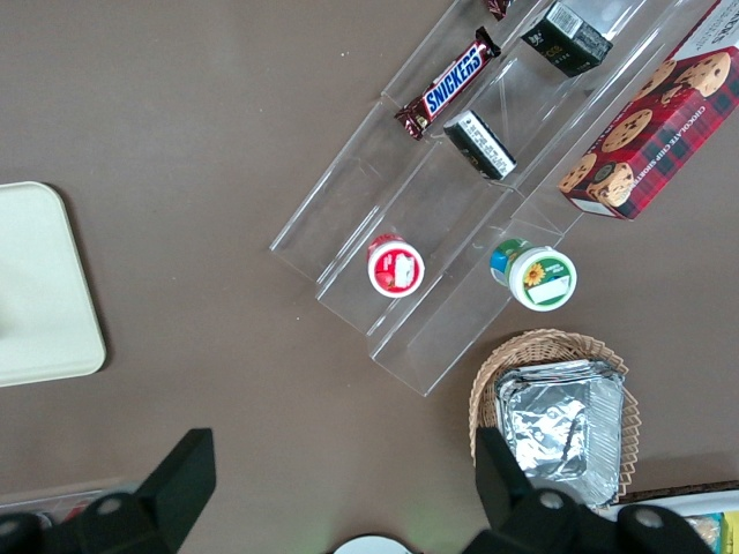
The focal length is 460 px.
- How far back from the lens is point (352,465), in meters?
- roughly 0.657 m
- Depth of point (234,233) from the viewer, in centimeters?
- roughly 57.6 cm
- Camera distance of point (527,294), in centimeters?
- roughly 37.8 cm
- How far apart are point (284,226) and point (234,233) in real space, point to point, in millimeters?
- roughly 63 mm
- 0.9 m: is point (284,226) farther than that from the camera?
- no
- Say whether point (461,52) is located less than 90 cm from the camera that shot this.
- yes
